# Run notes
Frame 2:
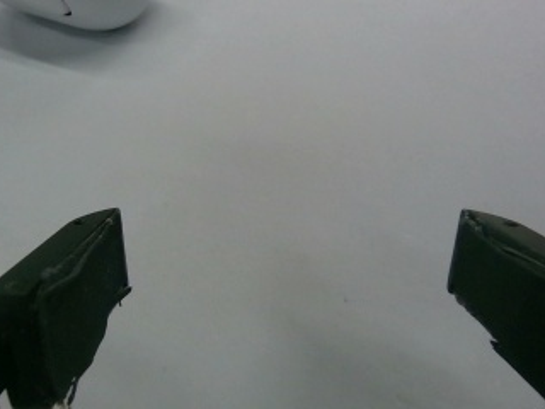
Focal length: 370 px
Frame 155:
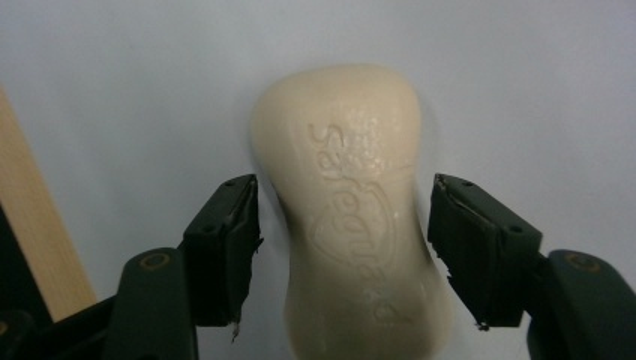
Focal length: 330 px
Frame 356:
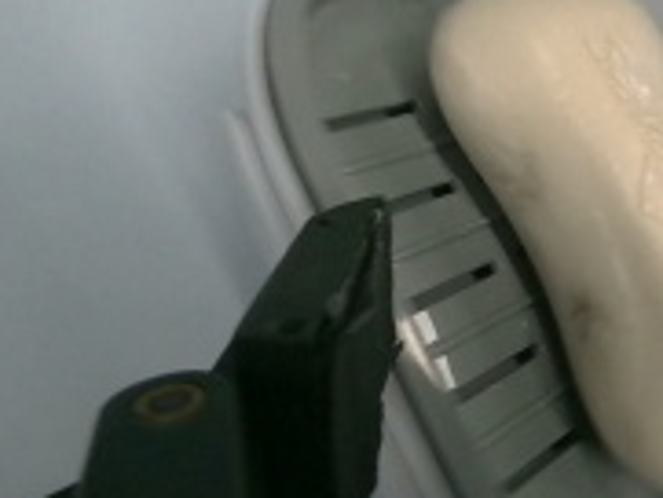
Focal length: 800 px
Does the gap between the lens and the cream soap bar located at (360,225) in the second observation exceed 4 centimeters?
yes
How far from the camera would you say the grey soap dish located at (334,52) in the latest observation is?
Along the camera's viewing axis, the grey soap dish located at (334,52) in the latest observation is 14.7 centimeters out.
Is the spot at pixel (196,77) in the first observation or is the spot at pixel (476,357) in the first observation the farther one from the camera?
Between the spot at pixel (196,77) in the first observation and the spot at pixel (476,357) in the first observation, the more distant from the lens is the spot at pixel (196,77) in the first observation.
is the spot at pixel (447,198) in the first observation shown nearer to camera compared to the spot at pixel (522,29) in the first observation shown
yes
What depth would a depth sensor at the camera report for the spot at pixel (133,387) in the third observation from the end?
Seen from the camera, the spot at pixel (133,387) in the third observation from the end lies at a depth of 13.0 centimeters.
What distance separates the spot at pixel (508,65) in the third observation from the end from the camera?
The camera sees the spot at pixel (508,65) in the third observation from the end at a depth of 24.4 centimeters.
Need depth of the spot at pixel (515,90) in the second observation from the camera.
The spot at pixel (515,90) in the second observation lies at roughly 12.1 centimeters from the camera.
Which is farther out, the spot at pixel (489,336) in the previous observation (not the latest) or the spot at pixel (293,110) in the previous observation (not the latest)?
Comparing how far the spot at pixel (489,336) in the previous observation (not the latest) and the spot at pixel (293,110) in the previous observation (not the latest) are from the camera, the farther is the spot at pixel (489,336) in the previous observation (not the latest).
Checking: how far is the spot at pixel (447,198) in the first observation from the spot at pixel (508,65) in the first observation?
The segment joining the spot at pixel (447,198) in the first observation and the spot at pixel (508,65) in the first observation has a length of 12.5 centimeters.
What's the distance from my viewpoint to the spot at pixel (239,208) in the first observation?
The camera is separated from the spot at pixel (239,208) in the first observation by 17.4 centimeters.
